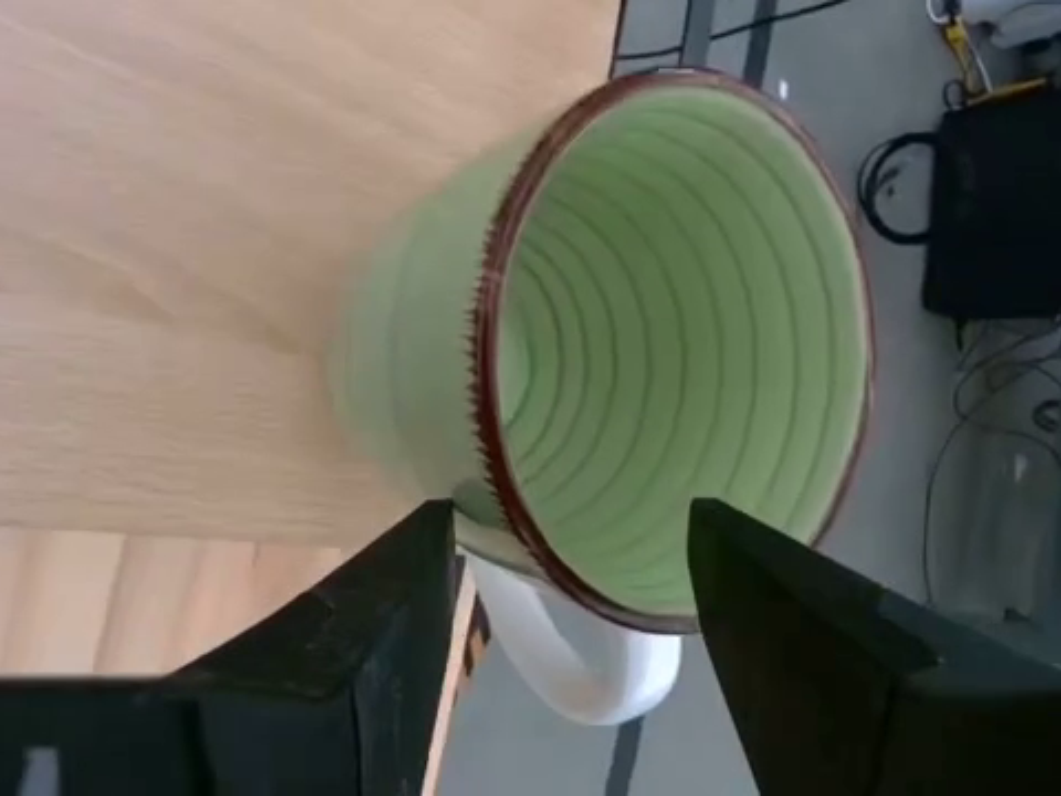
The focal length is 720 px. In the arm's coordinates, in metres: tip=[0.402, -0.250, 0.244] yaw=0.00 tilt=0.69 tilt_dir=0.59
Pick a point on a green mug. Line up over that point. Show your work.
Green mug: pixel (602, 346)
Going straight down, the gripper lands at: (345, 470)
Error right in the image ≈ 0.046 m
Error up in the image ≈ 0.032 m
Image right, in the arm's axes = (cos(yaw), sin(yaw)) = (cos(0.00), sin(0.00)) = (1.000, 0.000)
Image up, in the arm's axes = (-sin(yaw), cos(yaw)) = (0.000, 1.000)
Move = error right * image right + error up * image up = 0.046 * (1.000, 0.000) + 0.032 * (0.000, 1.000) = (0.046, 0.032) m
New position = tip + move = (0.402, -0.250) + (0.046, 0.032) = (0.448, -0.218) m
Length of the move = sqrt(0.046^2 + 0.032^2) = 0.056 m
Already lined up (within 0.02 m)? 0.056 >= 0.02, so no
